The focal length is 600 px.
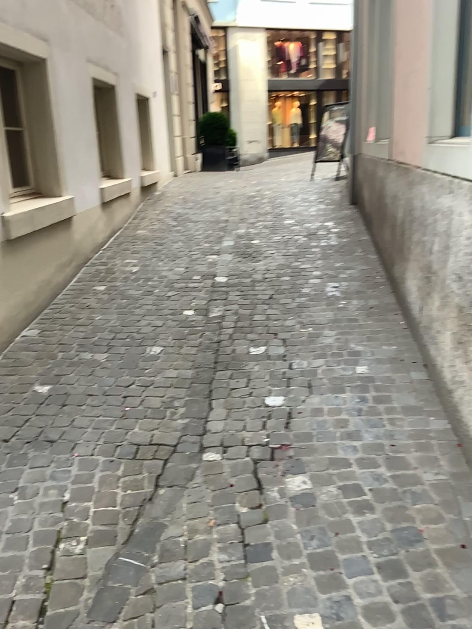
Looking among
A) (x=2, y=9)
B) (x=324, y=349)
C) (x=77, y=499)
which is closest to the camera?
(x=77, y=499)

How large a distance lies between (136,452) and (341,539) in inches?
41.2

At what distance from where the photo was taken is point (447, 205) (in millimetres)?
2651

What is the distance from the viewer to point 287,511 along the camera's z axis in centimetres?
225

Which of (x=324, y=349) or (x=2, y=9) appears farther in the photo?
(x=2, y=9)

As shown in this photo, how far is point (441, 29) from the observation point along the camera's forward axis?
129 inches

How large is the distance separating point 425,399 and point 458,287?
0.72 metres

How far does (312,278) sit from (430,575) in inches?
125

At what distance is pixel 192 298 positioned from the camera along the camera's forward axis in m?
4.60

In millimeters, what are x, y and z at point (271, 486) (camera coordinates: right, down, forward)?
(141, 691, 2410)

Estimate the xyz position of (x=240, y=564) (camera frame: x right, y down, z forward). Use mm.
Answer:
(14, 841, 2020)

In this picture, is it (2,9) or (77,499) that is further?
(2,9)

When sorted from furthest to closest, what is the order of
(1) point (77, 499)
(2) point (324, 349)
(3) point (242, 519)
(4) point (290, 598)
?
1. (2) point (324, 349)
2. (1) point (77, 499)
3. (3) point (242, 519)
4. (4) point (290, 598)

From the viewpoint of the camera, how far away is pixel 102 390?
128 inches

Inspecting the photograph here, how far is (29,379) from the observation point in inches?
132

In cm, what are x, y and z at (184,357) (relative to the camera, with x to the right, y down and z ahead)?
(-31, 26, 361)

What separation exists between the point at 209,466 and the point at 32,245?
246 cm

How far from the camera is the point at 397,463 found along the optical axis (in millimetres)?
2462

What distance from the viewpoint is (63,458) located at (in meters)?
2.67

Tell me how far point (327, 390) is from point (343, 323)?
3.03 ft

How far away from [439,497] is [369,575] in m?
0.49

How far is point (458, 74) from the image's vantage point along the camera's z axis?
319cm
